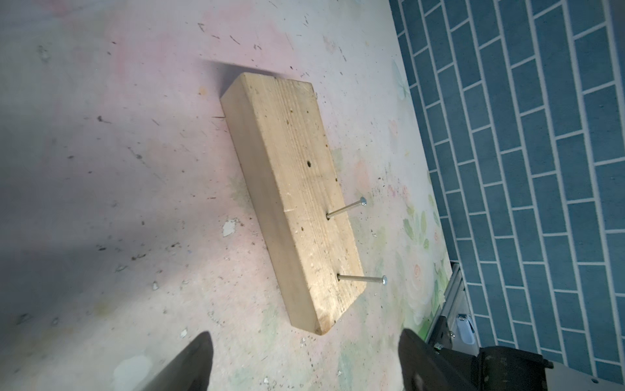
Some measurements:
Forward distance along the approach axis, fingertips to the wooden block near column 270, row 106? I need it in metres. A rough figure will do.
Estimated 0.13 metres.
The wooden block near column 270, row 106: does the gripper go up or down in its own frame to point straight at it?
The gripper should go up.
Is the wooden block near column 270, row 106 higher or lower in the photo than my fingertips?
In the photo, the wooden block near column 270, row 106 appears higher than the fingertips.
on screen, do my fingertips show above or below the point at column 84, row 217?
The fingertips appear below the point at column 84, row 217 in the picture.
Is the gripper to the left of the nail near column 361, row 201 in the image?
Yes.
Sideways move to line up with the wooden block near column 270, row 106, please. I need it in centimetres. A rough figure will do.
3 centimetres left, approximately.
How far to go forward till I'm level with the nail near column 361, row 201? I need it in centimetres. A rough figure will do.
Roughly 15 centimetres.
